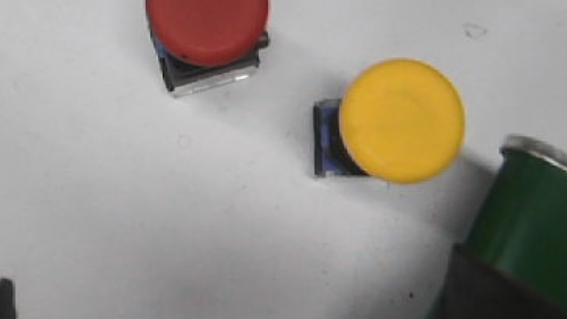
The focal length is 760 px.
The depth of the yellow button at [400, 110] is 9in.
